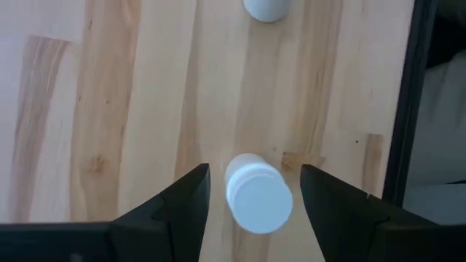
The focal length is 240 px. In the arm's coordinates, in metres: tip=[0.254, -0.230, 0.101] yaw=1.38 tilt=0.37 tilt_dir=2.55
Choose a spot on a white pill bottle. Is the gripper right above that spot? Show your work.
White pill bottle: pixel (259, 196)
Where the gripper would land: (235, 157)
Error right in the picture ≈ 0.009 m
Error up in the picture ≈ -0.019 m
Picture right, in the arm's axes = (cos(yaw), sin(yaw)) = (cos(1.38), sin(1.38)) = (0.190, 0.982)
Picture up, in the arm's axes = (-sin(yaw), cos(yaw)) = (-0.982, 0.190)
Move = error right × picture right + error up × picture up = 0.009 × (0.190, 0.982) + (-0.019) × (-0.982, 0.190) = (0.020, 0.005) m
New position = tip + move = (0.254, -0.230) + (0.020, 0.005) = (0.274, -0.225) m
Length of the move = √(0.020² + 0.005²) = 0.021 m
Lined up (within 0.02 m)? 0.021 ≥ 0.02, so no
